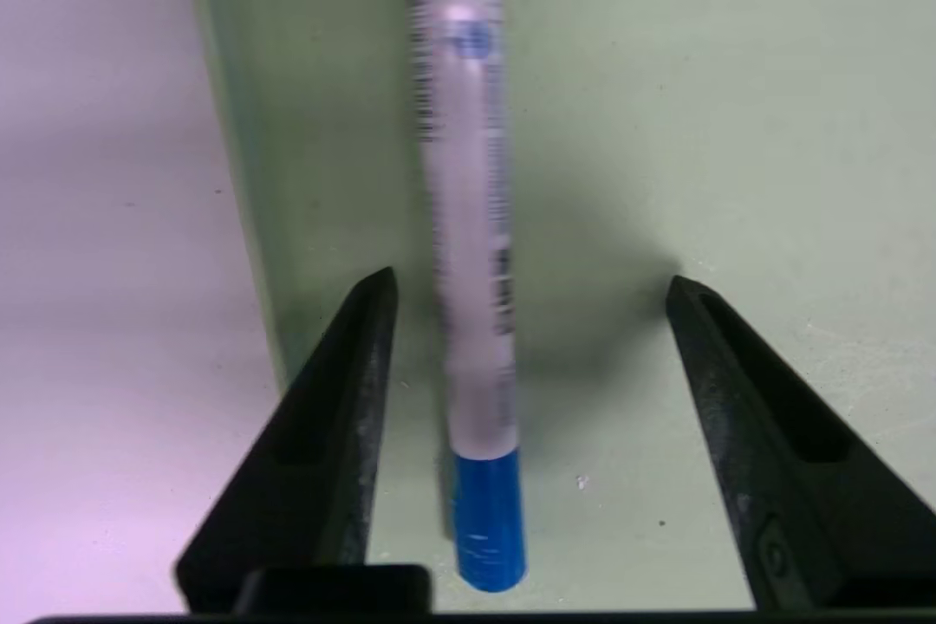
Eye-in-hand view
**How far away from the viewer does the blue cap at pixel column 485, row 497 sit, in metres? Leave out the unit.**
0.128

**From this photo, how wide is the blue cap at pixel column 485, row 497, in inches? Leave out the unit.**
0.6

